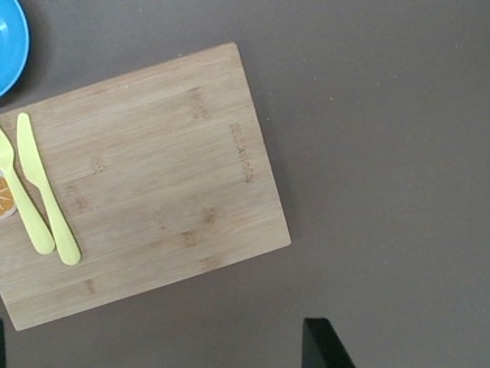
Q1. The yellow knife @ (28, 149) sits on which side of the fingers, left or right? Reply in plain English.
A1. In the photo, the yellow knife @ (28, 149) is found to the left of the gripper.

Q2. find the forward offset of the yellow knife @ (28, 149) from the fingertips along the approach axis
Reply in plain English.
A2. Only counting the approach direction, the yellow knife @ (28, 149) is forward of the fingertip plane by 367 millimetres.

